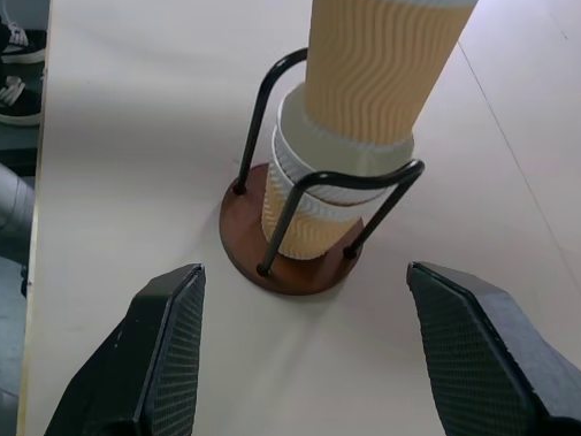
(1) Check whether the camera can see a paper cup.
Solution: Yes
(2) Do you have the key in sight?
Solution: No
